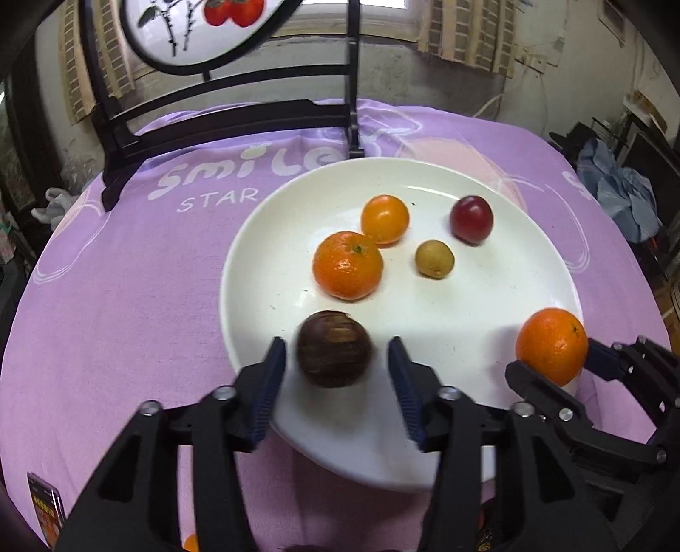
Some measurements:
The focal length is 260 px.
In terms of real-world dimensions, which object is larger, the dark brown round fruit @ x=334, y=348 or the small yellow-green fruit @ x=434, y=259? the dark brown round fruit
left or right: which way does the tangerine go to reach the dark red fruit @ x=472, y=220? right
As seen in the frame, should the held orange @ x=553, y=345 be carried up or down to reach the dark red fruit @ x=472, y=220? up
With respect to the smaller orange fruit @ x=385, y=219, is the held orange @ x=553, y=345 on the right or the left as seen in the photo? right
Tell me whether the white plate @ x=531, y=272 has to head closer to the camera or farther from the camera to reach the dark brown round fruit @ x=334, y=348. closer
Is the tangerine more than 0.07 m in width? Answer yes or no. no
